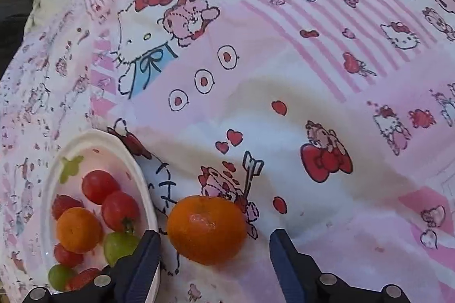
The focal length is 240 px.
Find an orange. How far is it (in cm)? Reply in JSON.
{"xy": [206, 228], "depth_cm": 11.6}
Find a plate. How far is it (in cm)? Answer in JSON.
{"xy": [102, 151], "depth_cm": 19.2}
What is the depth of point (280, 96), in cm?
11.4
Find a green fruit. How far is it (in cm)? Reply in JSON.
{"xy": [120, 244], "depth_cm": 16.1}
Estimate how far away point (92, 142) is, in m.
0.19
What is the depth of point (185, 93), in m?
0.15
